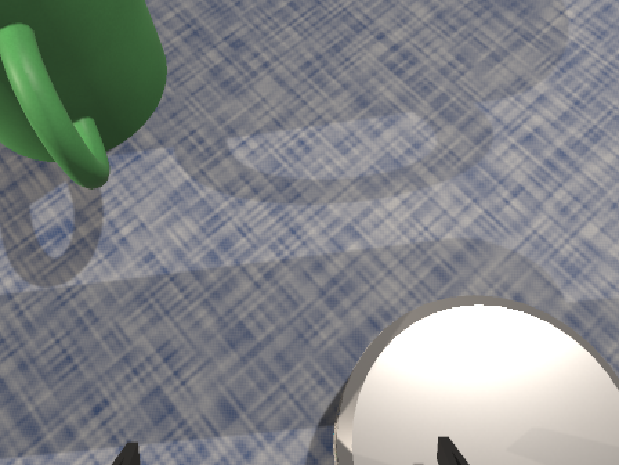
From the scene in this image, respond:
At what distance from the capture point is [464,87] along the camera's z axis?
23.7 centimetres

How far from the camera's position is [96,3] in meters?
0.173

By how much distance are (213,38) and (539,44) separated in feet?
0.461

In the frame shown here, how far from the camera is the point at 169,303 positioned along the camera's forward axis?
0.677ft

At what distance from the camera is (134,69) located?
0.681ft

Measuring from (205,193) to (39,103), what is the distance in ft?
0.261

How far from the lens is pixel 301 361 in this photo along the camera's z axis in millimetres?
199

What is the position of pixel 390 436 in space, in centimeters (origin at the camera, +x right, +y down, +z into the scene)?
(2.2, 5.5, 15.8)

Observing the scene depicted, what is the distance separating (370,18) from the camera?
249mm

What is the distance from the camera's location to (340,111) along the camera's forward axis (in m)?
0.233

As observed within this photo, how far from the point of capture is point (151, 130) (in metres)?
0.231

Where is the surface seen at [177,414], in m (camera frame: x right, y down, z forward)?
(-0.044, 0.061, 0.193)
